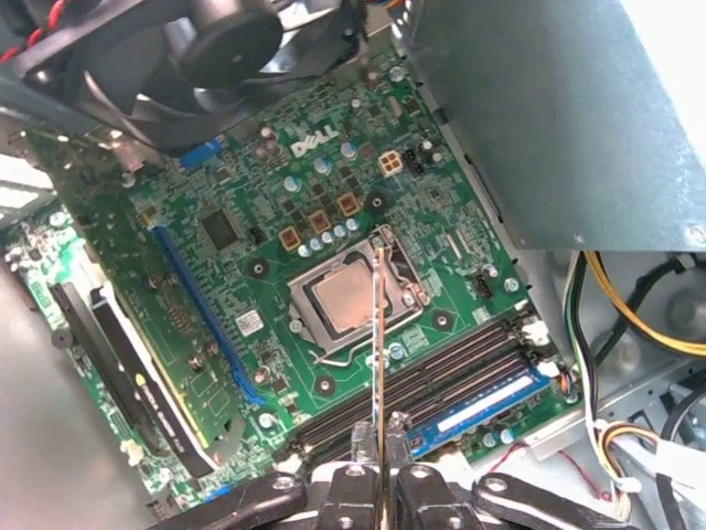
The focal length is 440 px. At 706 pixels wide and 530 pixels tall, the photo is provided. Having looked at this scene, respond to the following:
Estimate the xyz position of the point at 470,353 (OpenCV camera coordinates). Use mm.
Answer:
(65, 45, 240)

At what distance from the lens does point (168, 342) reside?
0.612 ft

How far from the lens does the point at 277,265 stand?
244mm

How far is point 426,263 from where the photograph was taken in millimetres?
244

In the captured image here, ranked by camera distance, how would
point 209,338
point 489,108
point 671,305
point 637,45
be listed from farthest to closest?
point 671,305 → point 209,338 → point 489,108 → point 637,45

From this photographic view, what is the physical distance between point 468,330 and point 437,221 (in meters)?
0.063

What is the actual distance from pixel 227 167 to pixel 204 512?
192mm

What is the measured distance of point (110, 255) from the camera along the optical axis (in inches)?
7.08

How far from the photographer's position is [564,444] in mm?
253

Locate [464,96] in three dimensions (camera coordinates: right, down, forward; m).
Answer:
(0.055, -0.084, 0.211)

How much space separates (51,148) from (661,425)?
0.345 metres

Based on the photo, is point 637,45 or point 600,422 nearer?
point 637,45

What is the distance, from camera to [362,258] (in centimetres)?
23.8

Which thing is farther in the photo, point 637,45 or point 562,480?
point 562,480

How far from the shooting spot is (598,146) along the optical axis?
5.30 inches

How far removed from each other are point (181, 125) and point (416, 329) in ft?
0.511

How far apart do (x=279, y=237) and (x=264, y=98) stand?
7.8 cm

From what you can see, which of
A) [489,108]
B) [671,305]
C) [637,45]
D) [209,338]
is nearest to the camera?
[637,45]

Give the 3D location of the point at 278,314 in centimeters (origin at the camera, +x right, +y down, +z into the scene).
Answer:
(-4.1, 2.4, 24.5)

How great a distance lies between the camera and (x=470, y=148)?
23.8cm

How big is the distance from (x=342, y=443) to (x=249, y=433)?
0.053 meters

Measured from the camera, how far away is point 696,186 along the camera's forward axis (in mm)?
107

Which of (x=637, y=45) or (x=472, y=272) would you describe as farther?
(x=472, y=272)
